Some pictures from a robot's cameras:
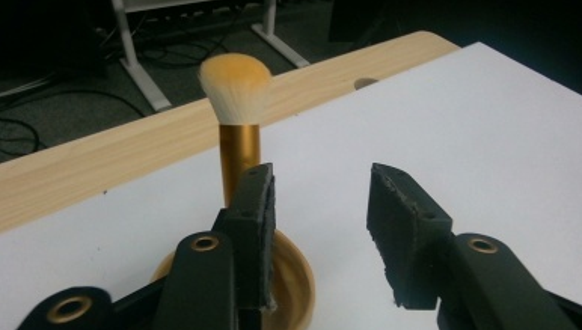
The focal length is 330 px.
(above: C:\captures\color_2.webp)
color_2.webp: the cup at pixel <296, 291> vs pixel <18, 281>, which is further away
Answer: Pixel <18, 281>.
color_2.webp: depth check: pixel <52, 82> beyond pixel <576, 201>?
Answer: Yes.
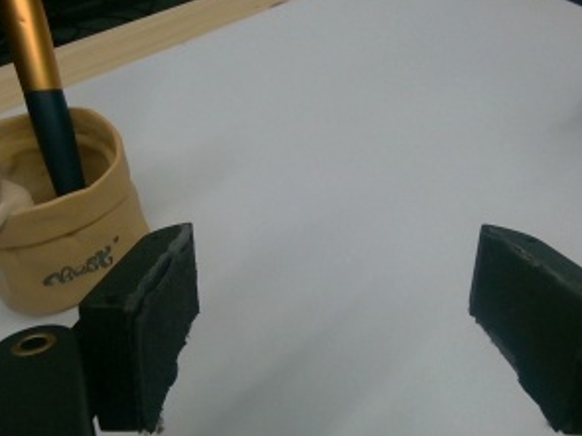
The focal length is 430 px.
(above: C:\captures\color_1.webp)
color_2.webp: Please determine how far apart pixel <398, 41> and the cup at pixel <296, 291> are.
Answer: Approximately 0.515 meters.
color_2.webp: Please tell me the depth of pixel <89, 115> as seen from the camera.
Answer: Approximately 1.283 meters.
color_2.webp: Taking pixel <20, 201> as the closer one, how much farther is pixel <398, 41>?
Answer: Approximately 0.284 meters.
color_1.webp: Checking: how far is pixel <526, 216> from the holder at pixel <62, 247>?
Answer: Approximately 0.283 meters.
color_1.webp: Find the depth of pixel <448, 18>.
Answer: Approximately 0.450 meters.
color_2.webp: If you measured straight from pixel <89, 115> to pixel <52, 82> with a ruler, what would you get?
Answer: Approximately 0.283 meters.
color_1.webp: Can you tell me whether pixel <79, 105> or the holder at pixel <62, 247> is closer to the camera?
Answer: The holder at pixel <62, 247>.
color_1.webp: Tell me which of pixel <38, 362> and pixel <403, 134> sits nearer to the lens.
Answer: Pixel <38, 362>.
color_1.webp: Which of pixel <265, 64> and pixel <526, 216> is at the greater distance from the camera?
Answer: Pixel <265, 64>.
